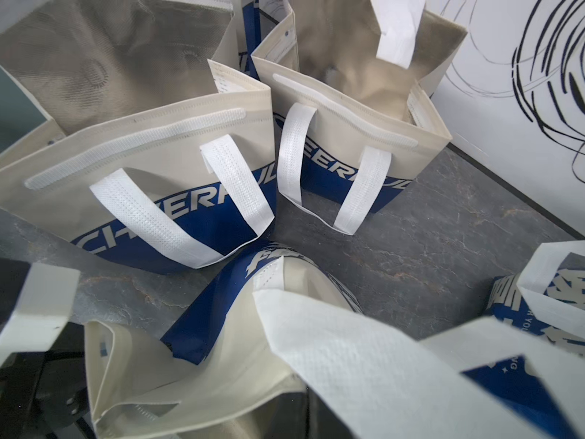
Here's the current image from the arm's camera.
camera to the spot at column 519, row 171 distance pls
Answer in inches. 19.0 inches
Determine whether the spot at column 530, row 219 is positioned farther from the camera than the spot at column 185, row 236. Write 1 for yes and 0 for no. 1
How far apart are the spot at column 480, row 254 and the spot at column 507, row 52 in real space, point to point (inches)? 12.7 inches
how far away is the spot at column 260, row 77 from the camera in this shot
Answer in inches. 9.6 inches
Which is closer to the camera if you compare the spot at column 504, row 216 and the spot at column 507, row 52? the spot at column 507, row 52
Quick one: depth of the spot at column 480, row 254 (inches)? 16.9 inches
